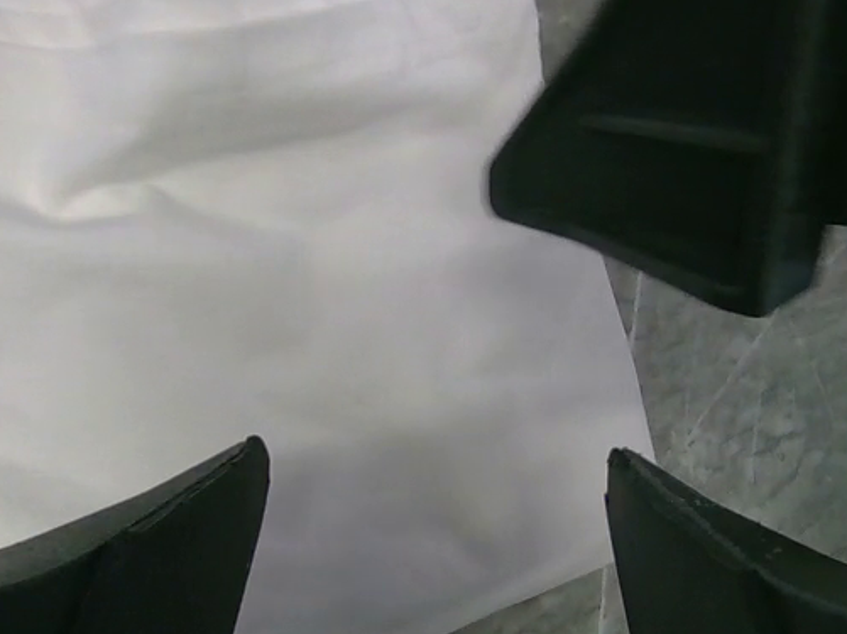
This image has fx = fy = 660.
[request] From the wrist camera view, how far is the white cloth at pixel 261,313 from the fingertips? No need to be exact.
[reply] 9 cm
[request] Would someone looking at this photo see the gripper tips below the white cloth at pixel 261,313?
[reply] yes
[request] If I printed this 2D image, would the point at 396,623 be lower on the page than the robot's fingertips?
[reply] yes
